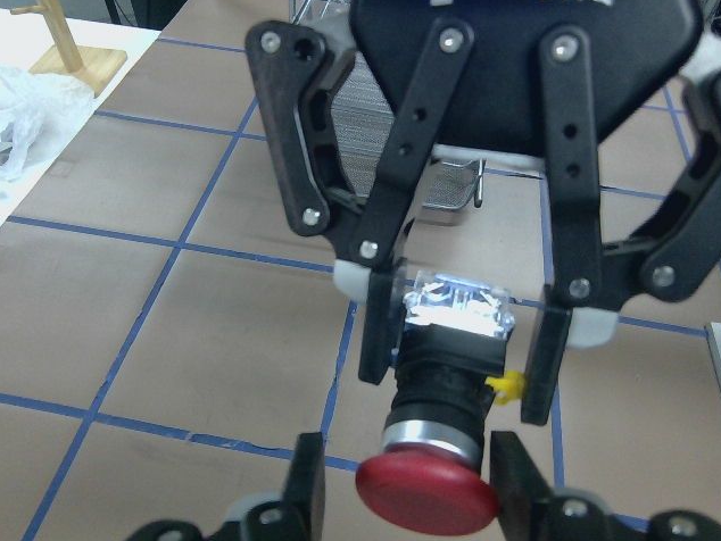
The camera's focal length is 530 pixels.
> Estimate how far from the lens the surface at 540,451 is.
Close to 54.0 cm.
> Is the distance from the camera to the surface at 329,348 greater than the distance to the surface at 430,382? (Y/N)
Y
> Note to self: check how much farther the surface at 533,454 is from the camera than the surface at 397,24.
Close to 40.5 cm.
